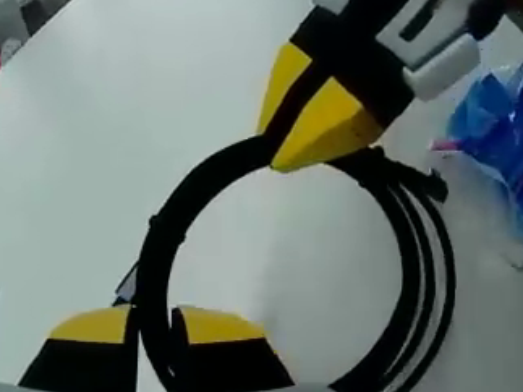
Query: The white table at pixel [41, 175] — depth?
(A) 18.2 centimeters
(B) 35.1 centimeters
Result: B
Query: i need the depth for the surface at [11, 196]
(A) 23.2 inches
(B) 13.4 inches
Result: B
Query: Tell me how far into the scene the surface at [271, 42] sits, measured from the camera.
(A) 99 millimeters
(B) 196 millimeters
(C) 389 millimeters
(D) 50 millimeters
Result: C
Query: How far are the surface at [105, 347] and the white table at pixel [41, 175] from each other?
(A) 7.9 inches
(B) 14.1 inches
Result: B
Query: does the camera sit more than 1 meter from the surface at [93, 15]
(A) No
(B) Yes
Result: A
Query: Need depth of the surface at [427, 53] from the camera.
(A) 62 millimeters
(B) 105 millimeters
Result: B
